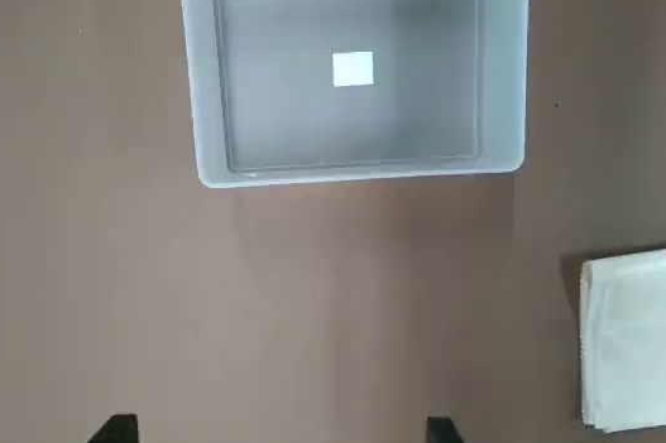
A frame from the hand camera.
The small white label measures 45 mm across.
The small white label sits 559 mm from the camera.
